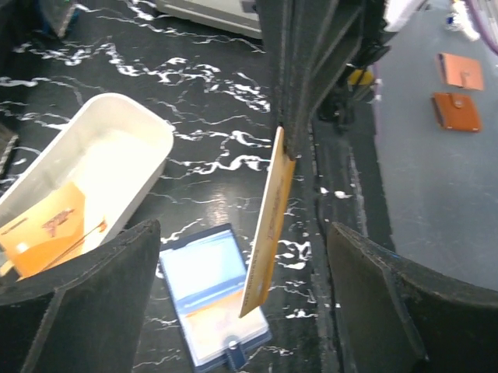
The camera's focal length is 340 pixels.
To slide the long white tray at (116, 137) away from the centre of the photo, which side of it should I push, left or right?
right
Would the part of the long white tray at (116, 137) be in the half of this photo touching the neighbouring image if the neighbour went on the right?
no
